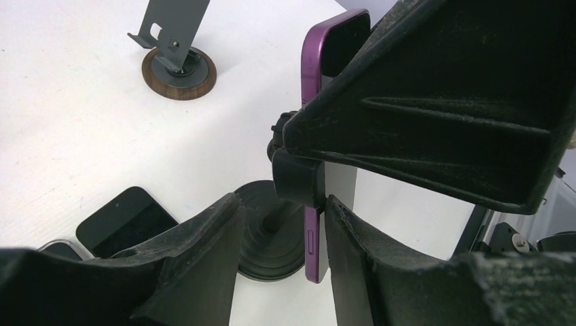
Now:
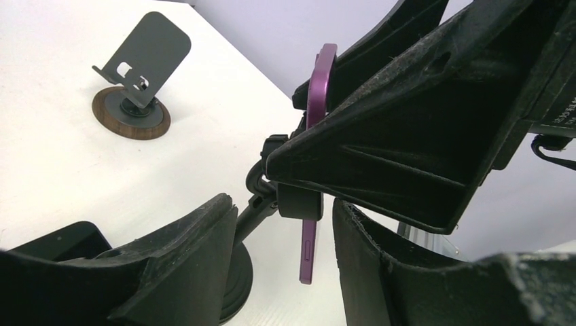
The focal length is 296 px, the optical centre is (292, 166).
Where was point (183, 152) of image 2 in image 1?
[230, 107]
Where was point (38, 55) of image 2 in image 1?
[93, 26]
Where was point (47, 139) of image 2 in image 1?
[107, 112]
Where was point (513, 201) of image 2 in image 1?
out of view
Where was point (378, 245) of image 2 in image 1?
on the gripper
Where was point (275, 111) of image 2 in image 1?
hidden
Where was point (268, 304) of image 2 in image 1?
hidden
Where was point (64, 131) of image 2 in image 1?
[120, 101]
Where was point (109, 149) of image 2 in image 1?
[158, 114]
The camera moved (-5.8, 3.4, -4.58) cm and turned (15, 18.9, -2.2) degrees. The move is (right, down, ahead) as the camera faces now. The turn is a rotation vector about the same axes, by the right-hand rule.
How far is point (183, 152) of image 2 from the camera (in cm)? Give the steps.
In image 1: (230, 107)
Lens distortion: small
Corrected for the turn = (230, 107) rotated by (-15, -18.9, 2.2) degrees = (119, 179)
Shift in x = 119 - 183 = -64 px
Pixels from centre = 119 - 292 = -173 px
Depth = (focal length * move right - pixels from centre * move ahead) / shift = (296 * (-5.8) - (-173) * (-4.58)) / (-64) = (-1716.8 - 792.34) / (-64) = -2509.14 / (-64) = 39.2 cm
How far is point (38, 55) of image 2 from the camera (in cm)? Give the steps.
In image 1: (93, 26)
Lens distortion: small
Corrected for the turn = (93, 26) rotated by (-15, -18.9, 2.2) degrees = (-54, 72)
Shift in x = -54 - 38 = -92 px
Pixels from centre = -54 - 292 = -346 px
Depth = (focal length * move right - pixels from centre * move ahead) / shift = (296 * (-5.8) - (-346) * (-4.58)) / (-92) = (-1716.8 - 1584.68) / (-92) = -3301.48 / (-92) = 35.9 cm
